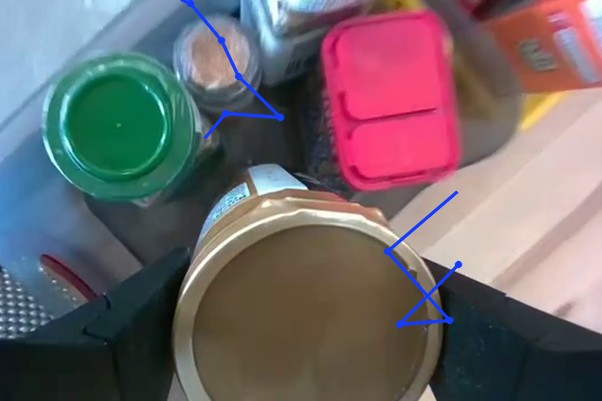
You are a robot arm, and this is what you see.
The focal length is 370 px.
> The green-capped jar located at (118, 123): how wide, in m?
approximately 0.047 m
